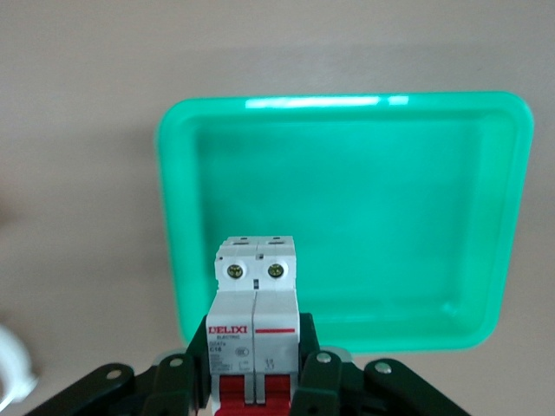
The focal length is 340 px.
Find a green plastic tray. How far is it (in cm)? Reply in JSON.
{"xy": [394, 190], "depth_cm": 33.3}
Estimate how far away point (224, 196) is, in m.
0.33
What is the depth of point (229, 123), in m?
0.31
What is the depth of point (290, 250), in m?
0.16
